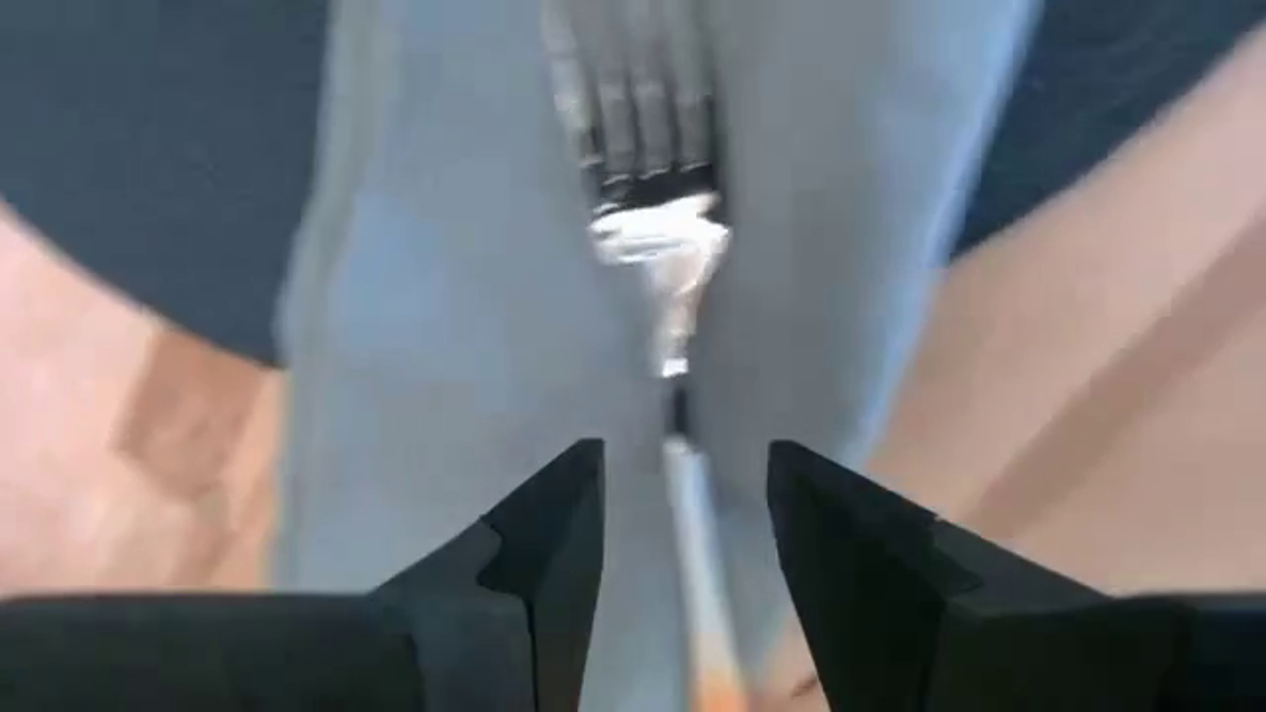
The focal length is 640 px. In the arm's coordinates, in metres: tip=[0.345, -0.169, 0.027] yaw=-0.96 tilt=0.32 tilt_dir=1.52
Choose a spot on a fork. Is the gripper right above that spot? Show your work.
Fork: at (643, 161)
Spot straight below the gripper: (721, 430)
Error right in the picture ≈ -0.016 m
Error up in the picture ≈ 0.056 m
Picture right, in the arm's axes = (cos(yaw), sin(yaw)) = (cos(-0.96), sin(-0.96)) = (0.574, -0.819)
Picture up, in the arm's axes = (-sin(yaw), cos(yaw)) = (0.819, 0.574)
Move = error right × picture right + error up × picture up = -0.016 × (0.574, -0.819) + 0.056 × (0.819, 0.574) = (0.037, 0.045) m
Goal = tip + move = (0.345, -0.169) + (0.037, 0.045) = (0.382, -0.124) m
Length of the move = √(0.037² + 0.045²) = 0.058 m
Lined up (within 0.02 m)? 0.058 ≥ 0.02, so no
